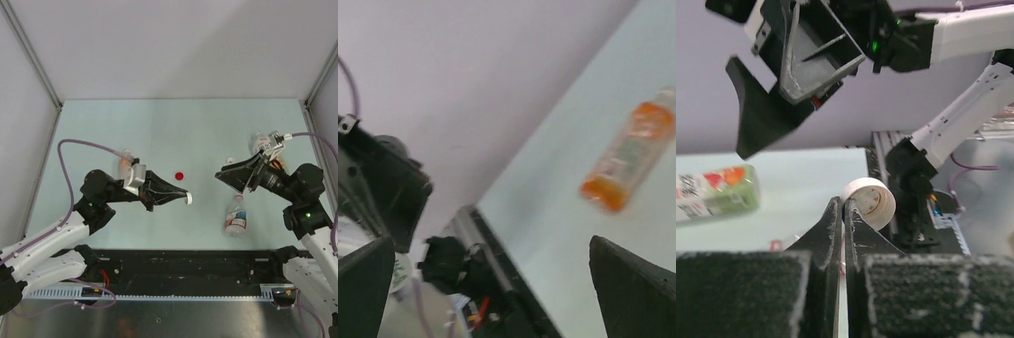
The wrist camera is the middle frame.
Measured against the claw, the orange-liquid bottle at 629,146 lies right.
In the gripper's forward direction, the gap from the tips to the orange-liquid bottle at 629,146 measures 11.7 inches.
